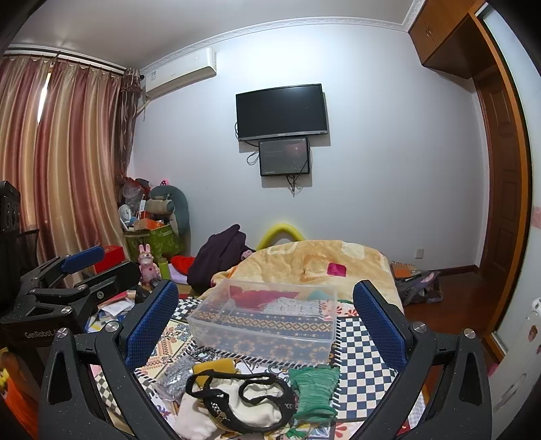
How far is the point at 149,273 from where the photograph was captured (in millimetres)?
1115

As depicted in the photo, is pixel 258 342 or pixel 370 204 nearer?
pixel 258 342

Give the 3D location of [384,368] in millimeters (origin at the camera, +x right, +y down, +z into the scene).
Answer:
(201, 239, 242)

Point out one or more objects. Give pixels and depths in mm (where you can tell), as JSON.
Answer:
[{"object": "silver sequin pouch", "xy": [176, 374], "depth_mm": 274}, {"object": "clear plastic bin", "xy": [267, 320]}, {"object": "yellow pouch", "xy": [216, 367]}]

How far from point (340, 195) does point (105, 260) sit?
1.746m

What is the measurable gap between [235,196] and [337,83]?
4.406ft

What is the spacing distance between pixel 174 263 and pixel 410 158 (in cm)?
199.0

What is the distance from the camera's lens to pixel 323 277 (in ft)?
2.578

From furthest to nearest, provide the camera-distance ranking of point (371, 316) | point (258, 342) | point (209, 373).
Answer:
point (258, 342) > point (209, 373) > point (371, 316)

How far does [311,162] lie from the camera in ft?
5.248

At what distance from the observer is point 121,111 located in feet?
5.316

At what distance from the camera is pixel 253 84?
61.03 inches

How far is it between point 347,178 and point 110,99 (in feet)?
8.180

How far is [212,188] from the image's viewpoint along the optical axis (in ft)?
6.087

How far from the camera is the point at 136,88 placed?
1694 mm

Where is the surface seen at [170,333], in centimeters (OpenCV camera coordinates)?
(-21.0, 24.4, 38.7)

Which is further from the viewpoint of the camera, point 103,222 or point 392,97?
point 103,222

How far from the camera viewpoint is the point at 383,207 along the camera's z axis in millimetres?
1529
